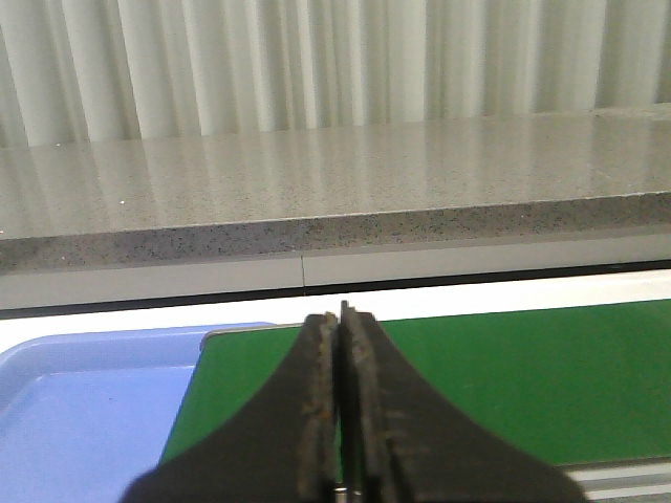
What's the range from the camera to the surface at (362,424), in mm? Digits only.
80

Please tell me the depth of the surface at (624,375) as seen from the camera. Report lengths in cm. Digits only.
31.7

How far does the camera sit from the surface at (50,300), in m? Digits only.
0.596

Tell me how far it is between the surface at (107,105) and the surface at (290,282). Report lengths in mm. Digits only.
715

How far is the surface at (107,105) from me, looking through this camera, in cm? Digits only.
107.8

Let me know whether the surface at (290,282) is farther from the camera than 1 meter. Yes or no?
No

